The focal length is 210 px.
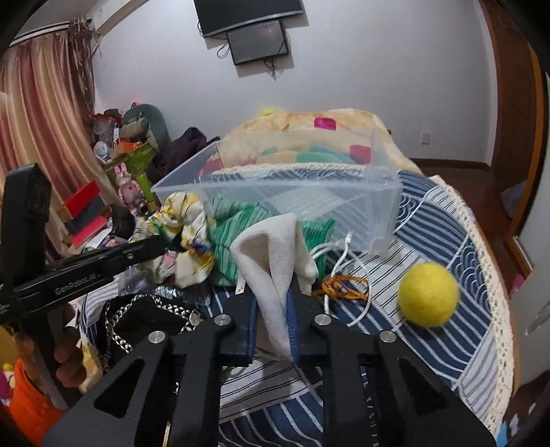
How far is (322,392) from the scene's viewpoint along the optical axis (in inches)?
3.84

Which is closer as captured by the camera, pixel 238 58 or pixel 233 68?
pixel 238 58

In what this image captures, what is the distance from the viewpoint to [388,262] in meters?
0.17

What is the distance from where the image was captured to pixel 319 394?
0.10 meters

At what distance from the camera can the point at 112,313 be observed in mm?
116

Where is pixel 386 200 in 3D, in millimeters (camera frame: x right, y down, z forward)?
(88, -21, 142)

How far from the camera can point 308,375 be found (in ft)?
0.36

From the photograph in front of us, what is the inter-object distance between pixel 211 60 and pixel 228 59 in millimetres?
135

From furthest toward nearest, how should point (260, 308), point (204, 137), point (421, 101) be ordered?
point (421, 101)
point (204, 137)
point (260, 308)

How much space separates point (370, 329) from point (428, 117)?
1.84 metres

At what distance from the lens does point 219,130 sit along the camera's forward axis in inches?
61.57

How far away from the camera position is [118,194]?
4.918 ft

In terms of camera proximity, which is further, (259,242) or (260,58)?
(260,58)

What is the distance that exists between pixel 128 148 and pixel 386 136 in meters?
1.65

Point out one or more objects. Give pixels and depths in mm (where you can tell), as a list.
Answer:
- striped cover [446, 360]
- green knit [233, 233]
- white cloth [275, 261]: 107 mm
- yellow ball [428, 293]: 97 mm

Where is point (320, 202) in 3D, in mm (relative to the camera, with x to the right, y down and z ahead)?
(42, -21, 171)

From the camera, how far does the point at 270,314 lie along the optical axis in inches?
3.85

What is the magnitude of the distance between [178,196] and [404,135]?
69.72 inches
